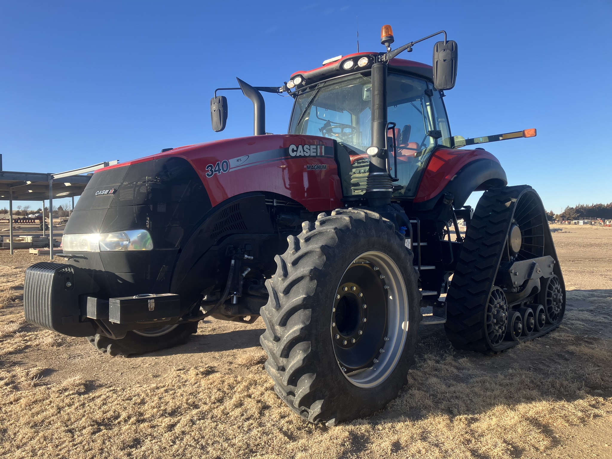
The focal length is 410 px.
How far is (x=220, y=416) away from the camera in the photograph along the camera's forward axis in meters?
2.80

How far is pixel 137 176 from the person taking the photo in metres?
3.08

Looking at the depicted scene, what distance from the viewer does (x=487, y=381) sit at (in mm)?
3424

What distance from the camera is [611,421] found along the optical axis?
2.77 meters

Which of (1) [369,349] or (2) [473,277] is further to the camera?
(2) [473,277]

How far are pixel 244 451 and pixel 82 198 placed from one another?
2.35 meters

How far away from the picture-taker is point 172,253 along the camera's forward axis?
117 inches

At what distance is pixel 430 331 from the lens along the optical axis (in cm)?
514

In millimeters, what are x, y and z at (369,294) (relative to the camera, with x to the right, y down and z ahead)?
(510, 517, 3305)

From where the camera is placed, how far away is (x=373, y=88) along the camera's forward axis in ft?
12.2

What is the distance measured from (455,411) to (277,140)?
8.15ft

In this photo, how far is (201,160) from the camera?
3162 mm

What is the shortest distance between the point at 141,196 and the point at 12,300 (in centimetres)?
541

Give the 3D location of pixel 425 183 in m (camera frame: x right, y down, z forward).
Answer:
(1.32, -0.51, 4.58)

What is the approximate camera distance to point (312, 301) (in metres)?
2.50

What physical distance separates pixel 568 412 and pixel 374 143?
99.1 inches

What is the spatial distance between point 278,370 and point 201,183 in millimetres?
1485

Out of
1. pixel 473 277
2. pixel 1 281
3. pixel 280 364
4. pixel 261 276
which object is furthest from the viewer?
pixel 1 281

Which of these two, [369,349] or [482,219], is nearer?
[369,349]

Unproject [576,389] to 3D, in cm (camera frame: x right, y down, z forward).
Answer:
(213, 126, 325)

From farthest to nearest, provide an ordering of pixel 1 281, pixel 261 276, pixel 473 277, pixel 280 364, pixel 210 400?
pixel 1 281, pixel 473 277, pixel 261 276, pixel 210 400, pixel 280 364

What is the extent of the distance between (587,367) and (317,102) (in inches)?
146

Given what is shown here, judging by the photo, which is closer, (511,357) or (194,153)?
(194,153)
